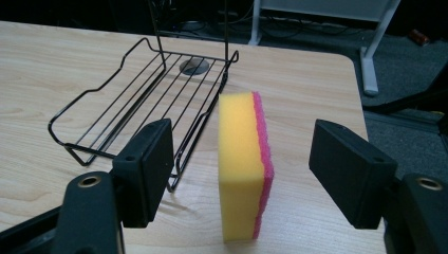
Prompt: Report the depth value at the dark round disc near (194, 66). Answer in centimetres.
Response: roughly 37.9 cm

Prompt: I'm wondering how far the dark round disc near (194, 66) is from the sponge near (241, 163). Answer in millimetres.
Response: roughly 288 mm

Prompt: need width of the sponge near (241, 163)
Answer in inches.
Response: roughly 1.1 in

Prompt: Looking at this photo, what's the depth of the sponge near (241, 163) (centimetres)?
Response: roughly 12.3 cm

